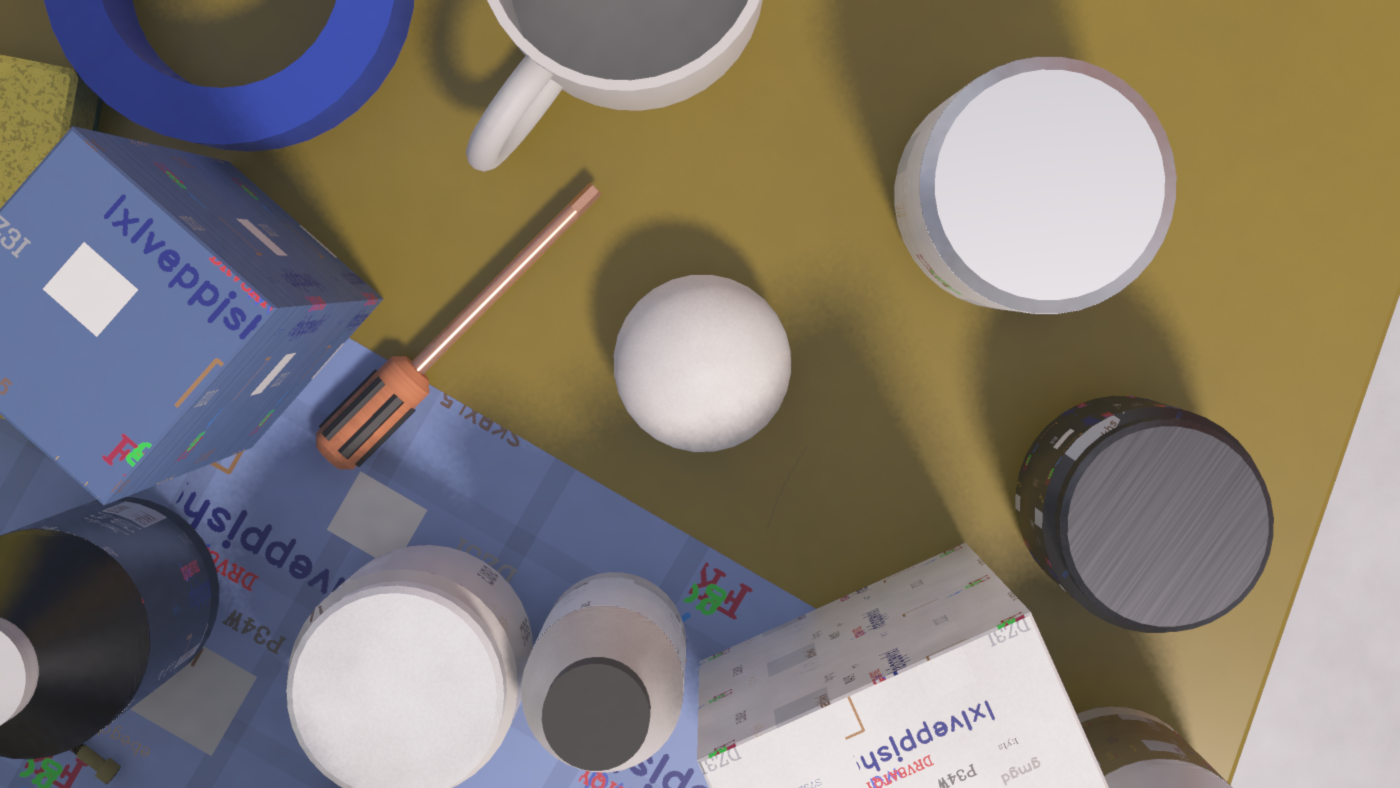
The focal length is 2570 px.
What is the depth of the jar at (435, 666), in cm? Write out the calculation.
Actual size ≈ 7.1 cm
Edges: (289, 666), (524, 666)
Size in pixels = 524 − 289 = 235 px
Distance from the camera = focal length × actual size ÷ size in pixels = 2570 × 7.1 ÷ 235 = 77.6 cm
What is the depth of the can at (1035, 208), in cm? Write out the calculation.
Actual size ≈ 7.3 cm
Edges: (1035, 57), (1035, 313)
Size in pixels = 313 − 57 = 256 px
Distance from the camera = focal length × actual size ÷ size in pixels = 2570 × 7.3 ÷ 256 = 73.3 cm
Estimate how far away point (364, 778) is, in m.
0.76
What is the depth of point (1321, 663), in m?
1.58
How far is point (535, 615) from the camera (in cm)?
85.4
